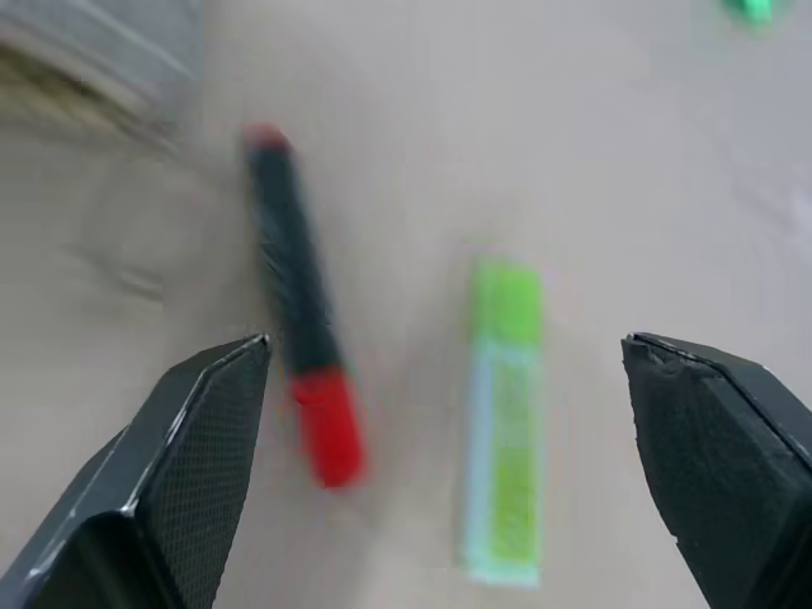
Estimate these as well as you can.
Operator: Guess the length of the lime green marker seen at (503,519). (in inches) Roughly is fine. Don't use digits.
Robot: Five inches.
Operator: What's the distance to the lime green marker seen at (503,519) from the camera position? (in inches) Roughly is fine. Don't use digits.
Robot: Six inches.
